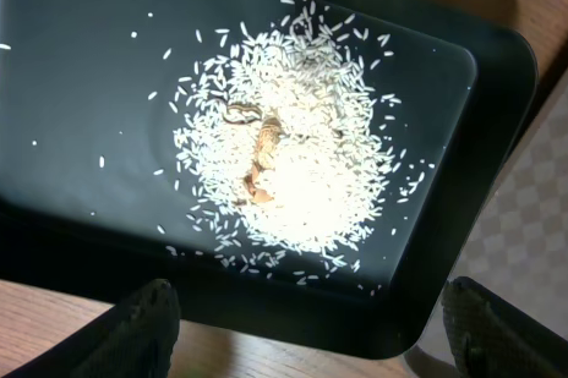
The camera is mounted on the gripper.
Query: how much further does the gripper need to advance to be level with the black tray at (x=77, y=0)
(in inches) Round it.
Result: In the gripper's forward direction, the gap from the tips to the black tray at (x=77, y=0) measures 6in.
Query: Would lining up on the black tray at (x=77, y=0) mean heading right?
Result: nope
